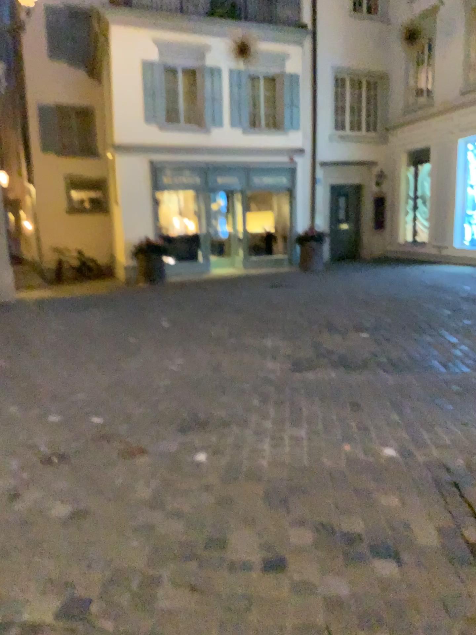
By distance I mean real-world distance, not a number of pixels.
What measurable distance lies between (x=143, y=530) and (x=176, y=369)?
8.03 feet

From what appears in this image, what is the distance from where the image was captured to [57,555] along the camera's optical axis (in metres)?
2.09

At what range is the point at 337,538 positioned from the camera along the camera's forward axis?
7.01 ft

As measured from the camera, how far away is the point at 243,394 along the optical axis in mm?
3912

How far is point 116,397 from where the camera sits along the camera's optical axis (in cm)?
394

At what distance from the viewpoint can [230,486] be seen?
8.38 ft

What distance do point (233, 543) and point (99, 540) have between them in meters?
0.55

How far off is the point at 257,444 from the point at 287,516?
74 centimetres

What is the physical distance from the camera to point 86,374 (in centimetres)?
455

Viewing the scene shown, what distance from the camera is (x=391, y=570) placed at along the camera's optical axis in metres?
1.95

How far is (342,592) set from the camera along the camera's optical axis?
6.05 feet

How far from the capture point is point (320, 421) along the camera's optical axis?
3324mm

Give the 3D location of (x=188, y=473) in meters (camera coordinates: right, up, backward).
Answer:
(-0.25, -0.83, -2.69)

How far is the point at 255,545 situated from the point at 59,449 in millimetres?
1423

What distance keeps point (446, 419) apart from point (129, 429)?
1.98m

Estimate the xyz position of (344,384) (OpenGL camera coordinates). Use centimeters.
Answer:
(83, -57, -408)

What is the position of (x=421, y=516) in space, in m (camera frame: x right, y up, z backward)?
(0.79, -0.88, -2.27)
